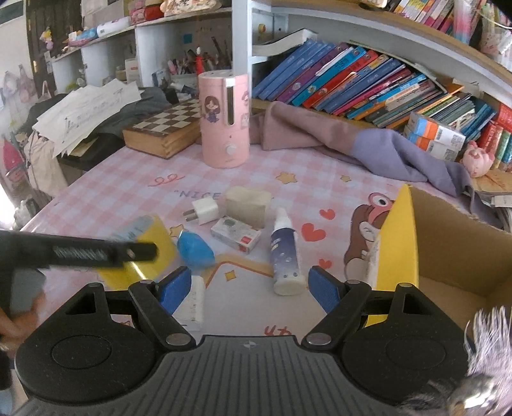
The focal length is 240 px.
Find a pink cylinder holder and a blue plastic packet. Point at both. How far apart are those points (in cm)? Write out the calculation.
Pink cylinder holder: pixel (223, 91), depth ≈ 32.7 cm
Blue plastic packet: pixel (196, 253), depth ≈ 25.0 cm
Gap in the image plane ≈ 22.8 cm
Depth gap = 32.7 - 25.0 = 7.7 cm
Total distance = √(gap in the image plane² + depth gap²) = √(22.8² + 7.7²) = 24.1 cm
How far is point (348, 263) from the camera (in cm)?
27.6
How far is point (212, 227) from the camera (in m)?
0.300
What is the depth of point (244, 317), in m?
0.228
